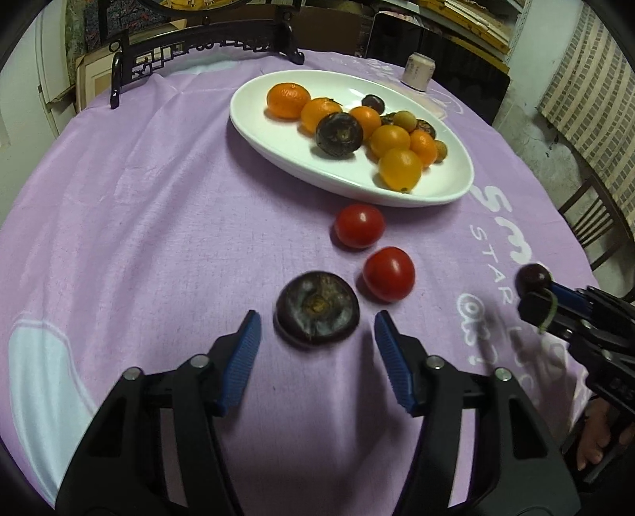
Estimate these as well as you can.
A string stretched from pixel (x=308, y=419) to the dark round mangosteen at (x=316, y=307) would measure 2 in.
Between pixel (x=150, y=147) and the dark round mangosteen at (x=316, y=307), the one lying at greater depth is pixel (x=150, y=147).
In this image, the depth of pixel (x=191, y=335) is roughly 4 in.
Measured from the camera, the closer of pixel (x=250, y=252) and pixel (x=354, y=130) is pixel (x=250, y=252).
